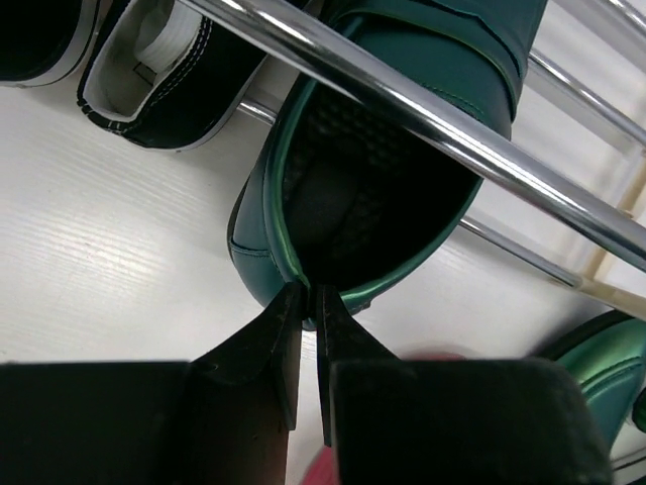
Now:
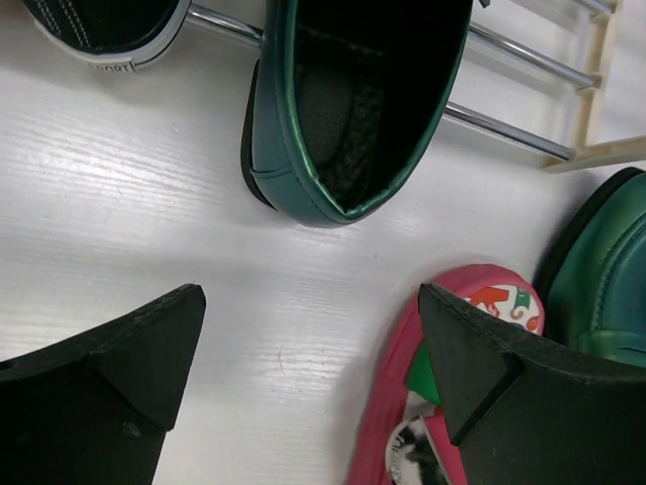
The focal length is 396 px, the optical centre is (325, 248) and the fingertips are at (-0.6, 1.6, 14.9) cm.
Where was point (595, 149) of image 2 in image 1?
[600, 286]
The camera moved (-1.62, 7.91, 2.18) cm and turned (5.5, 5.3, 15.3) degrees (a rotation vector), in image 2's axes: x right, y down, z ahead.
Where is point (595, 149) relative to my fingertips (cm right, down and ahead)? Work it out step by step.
Same point in image 1: (600, 286)
Lens distortion: small
Corrected for the turn = (600, 286) rotated by (-5.5, -5.3, -15.3) degrees = (555, 255)
Disparity in y = 255 - 149 = 106 px
Pixels from centre = 255 - 248 = 7 px
Depth = (focal length × move down - pixels from centre × move ahead) / disparity = (396 × 7.91 - 7 × 2.18) / 106 = (3132.36 - 15.26) / 106 = 3117.1 / 106 = 29.4 cm
Right of the camera ≈ 20.3 cm
Down from the camera ≈ -7.4 cm
From the fingertips = (right, down, depth) - fingertips = (20.3, -7.4, 29.4) - (-0.6, 1.6, 14.9) = (20.9, -9.0, 14.5) cm
Between the fingers? no
